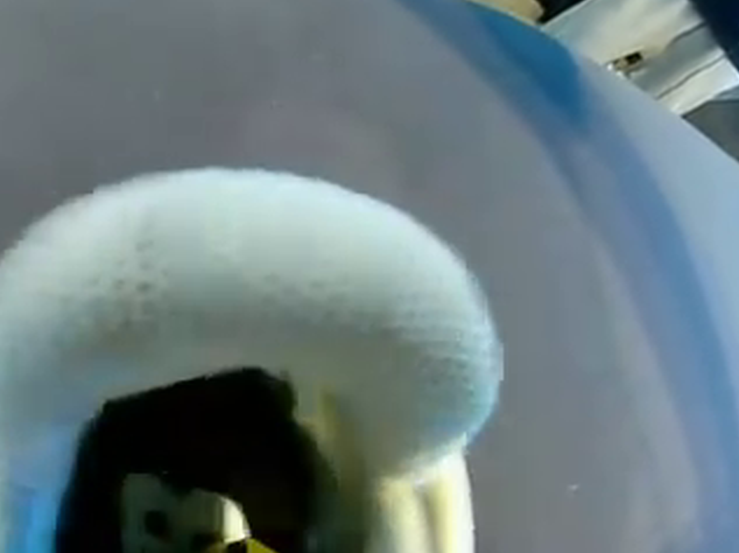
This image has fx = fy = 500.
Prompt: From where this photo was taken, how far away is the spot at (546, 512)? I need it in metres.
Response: 0.180 metres

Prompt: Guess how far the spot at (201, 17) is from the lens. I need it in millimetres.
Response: 186 millimetres

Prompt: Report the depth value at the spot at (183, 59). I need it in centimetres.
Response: 17.4 centimetres

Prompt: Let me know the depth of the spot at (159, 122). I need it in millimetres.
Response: 160 millimetres

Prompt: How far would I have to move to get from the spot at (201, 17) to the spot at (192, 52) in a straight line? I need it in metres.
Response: 0.024 metres

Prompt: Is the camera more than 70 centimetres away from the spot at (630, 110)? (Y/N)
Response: N

